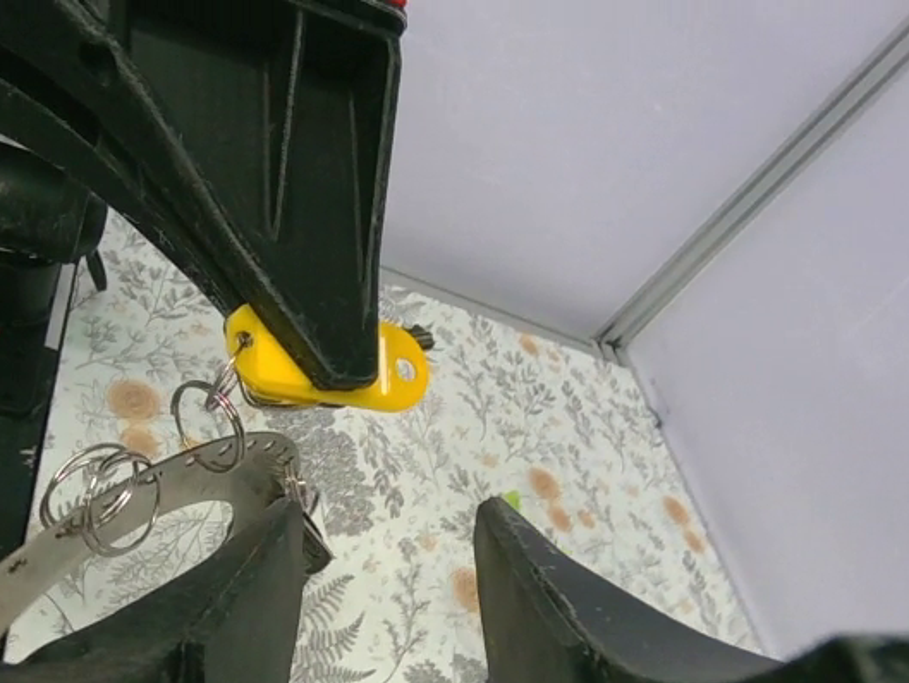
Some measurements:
Q1. Which way is the yellow-tagged key located at (x=270, y=374) from the gripper, left or right?
A1. left

Q2. Would the yellow-tagged key located at (x=270, y=374) remain out ahead of the end effector after it moves 5 centimeters forward?
A2. No.

